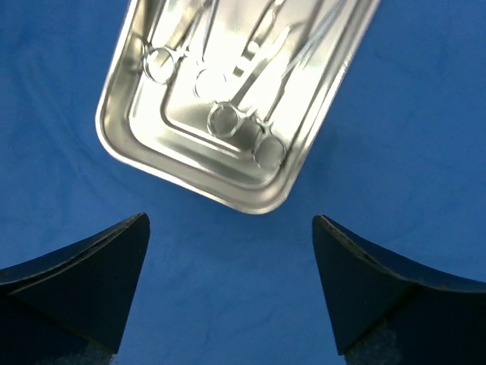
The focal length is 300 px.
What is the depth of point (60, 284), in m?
0.08
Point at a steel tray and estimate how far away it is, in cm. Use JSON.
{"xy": [172, 127], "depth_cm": 26.7}
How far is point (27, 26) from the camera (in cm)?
25.1
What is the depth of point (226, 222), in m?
0.29
